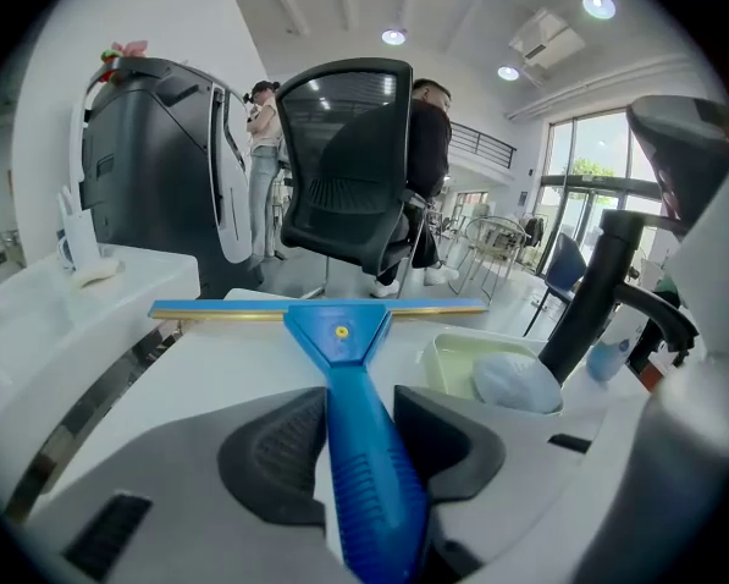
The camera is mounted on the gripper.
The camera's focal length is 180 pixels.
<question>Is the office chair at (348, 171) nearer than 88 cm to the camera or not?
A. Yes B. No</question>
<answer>A</answer>
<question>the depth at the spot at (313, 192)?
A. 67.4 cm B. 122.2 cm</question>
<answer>A</answer>
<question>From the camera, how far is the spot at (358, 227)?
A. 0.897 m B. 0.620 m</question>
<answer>B</answer>
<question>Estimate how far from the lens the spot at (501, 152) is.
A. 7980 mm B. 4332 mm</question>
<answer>B</answer>
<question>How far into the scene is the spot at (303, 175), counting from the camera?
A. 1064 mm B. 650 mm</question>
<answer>B</answer>
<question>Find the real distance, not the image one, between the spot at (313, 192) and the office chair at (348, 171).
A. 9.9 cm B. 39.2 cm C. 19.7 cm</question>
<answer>C</answer>
